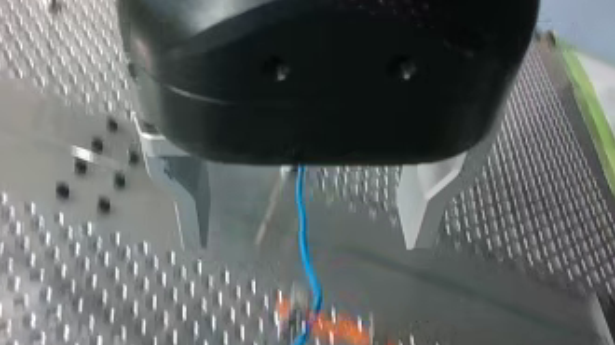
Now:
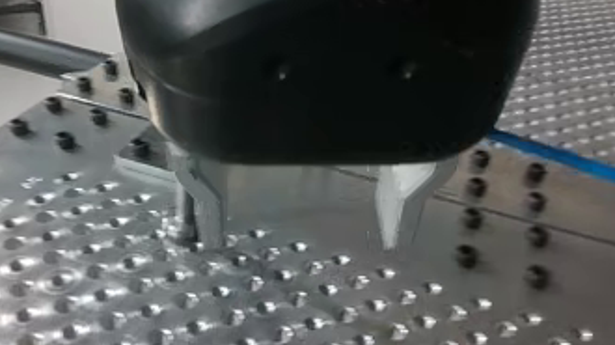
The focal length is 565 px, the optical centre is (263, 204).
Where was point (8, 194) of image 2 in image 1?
out of view
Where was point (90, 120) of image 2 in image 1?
out of view
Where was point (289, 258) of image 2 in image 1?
out of view
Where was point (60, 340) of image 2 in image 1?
out of view
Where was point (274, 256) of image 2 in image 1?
out of view
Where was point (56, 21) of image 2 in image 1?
out of view
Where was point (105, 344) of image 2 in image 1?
out of view
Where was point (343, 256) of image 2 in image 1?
out of view
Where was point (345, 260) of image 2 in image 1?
out of view
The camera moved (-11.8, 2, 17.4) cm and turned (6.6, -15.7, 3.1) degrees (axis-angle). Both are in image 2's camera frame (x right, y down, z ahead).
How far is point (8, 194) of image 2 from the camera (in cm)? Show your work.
Match in image 1: out of view, so can't triangulate
Depth by eye ~ 26.8 cm
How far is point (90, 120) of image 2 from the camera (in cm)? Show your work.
Match in image 1: out of view, so can't triangulate
Depth by eye ~ 32.9 cm
